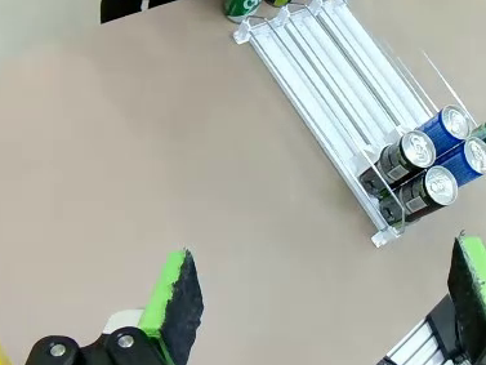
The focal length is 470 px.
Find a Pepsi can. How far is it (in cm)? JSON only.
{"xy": [446, 128], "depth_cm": 58.8}
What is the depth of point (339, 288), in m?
0.588
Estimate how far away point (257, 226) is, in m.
0.582
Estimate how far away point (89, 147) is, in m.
0.540
